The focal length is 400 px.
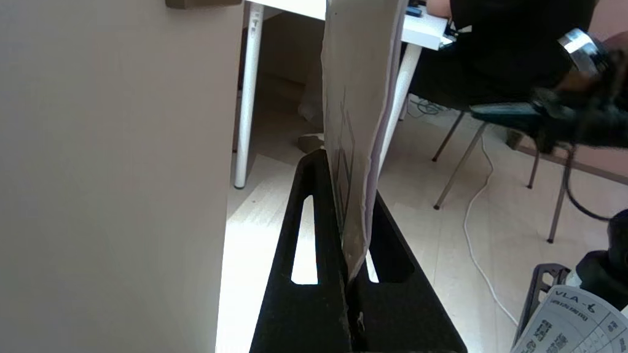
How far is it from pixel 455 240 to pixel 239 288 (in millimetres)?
841

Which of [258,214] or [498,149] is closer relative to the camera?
[258,214]

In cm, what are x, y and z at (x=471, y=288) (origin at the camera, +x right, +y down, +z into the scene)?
(52.3, 37.7, 134.8)

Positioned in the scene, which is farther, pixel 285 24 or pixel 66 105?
pixel 285 24

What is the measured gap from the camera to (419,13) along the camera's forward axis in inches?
47.51

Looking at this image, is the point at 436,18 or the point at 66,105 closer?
the point at 66,105

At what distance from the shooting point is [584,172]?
88.57 inches

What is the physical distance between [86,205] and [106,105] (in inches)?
3.66

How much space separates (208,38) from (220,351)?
0.842 m

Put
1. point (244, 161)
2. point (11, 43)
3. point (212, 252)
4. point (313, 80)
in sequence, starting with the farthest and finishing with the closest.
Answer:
point (313, 80)
point (244, 161)
point (212, 252)
point (11, 43)

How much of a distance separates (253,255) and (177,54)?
98.3cm

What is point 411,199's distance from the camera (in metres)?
1.666

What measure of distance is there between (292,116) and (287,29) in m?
0.516

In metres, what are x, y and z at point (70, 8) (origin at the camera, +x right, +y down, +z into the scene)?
(-0.161, -0.111, 0.253)

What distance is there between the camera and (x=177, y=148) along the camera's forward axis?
0.405 metres

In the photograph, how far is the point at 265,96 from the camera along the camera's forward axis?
7.187 ft

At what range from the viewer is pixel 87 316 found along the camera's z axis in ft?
1.300

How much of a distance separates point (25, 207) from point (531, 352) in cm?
47.7

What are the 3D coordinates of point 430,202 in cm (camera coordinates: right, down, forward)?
(48.1, 10.9, 167.9)

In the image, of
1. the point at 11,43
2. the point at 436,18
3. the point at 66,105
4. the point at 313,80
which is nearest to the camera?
the point at 11,43

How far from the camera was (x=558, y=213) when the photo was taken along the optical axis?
1674 mm

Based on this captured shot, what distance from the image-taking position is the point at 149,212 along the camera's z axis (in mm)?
409

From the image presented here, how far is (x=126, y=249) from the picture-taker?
0.403m
